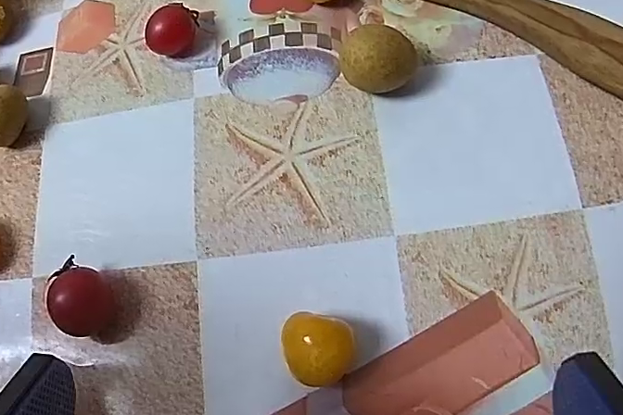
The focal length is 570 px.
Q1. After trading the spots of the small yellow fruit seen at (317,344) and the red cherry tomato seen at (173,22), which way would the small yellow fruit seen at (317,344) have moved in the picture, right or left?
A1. Left.

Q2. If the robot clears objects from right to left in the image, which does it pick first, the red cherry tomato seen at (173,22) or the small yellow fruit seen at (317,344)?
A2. The small yellow fruit.

